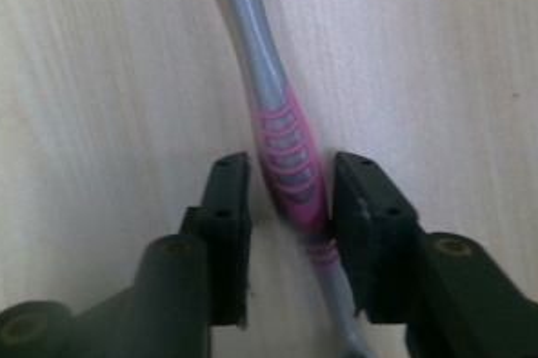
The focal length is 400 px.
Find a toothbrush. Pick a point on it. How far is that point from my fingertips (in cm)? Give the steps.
Where the fingertips would meet: pixel (288, 191), depth ≈ 11.2 cm
Toothbrush: pixel (288, 157), depth ≈ 8.9 cm
Ahead = object depth - fingertip depth = 8.9 - 11.2 = -2.3 cm
Right of the fingertips ≈ -0.2 cm
Down from the fingertips ≈ -0.9 cm
Total distance = sqrt(ahead^2 + right^2 + down^2) = sqrt((-2.3)^2 + (-0.2)^2 + (-0.9)^2) = 2.5 cm
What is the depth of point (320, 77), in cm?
10.7
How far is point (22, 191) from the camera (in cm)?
11.0
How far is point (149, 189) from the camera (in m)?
0.11
